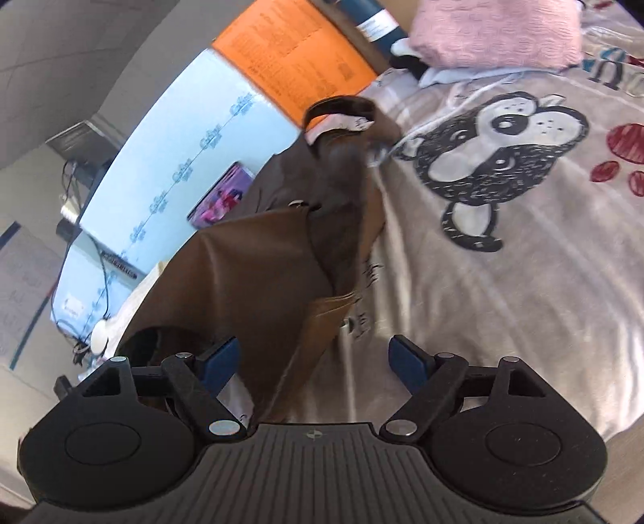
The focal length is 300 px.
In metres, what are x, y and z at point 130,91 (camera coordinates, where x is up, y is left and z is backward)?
(2.488, 2.552, -3.110)

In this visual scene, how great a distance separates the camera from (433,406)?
0.063m

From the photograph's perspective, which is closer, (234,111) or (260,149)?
(234,111)

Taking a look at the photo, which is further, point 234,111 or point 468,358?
point 234,111

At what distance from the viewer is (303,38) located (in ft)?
1.480

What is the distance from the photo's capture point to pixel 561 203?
4.67 inches

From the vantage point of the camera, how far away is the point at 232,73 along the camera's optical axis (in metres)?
0.460

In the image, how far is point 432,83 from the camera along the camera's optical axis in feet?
0.988

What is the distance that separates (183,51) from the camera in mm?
2931

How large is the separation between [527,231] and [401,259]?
82mm

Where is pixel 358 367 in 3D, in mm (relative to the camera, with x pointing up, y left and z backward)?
(-56, -27, -163)

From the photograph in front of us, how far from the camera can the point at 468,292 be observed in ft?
0.454

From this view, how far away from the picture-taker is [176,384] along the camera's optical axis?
73 mm

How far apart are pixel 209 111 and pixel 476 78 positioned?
0.453 metres

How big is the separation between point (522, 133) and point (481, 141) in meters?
0.036

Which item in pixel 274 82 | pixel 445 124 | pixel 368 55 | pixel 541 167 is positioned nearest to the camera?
pixel 541 167

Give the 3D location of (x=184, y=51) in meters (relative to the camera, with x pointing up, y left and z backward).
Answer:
(2.859, 1.671, -2.937)

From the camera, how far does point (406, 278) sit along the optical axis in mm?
175

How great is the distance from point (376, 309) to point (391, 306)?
0.011 metres

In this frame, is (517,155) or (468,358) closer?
(468,358)

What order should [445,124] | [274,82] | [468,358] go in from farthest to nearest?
[274,82] > [445,124] > [468,358]

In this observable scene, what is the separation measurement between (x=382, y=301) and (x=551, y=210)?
116 millimetres

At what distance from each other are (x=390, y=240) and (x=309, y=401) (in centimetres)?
11.8
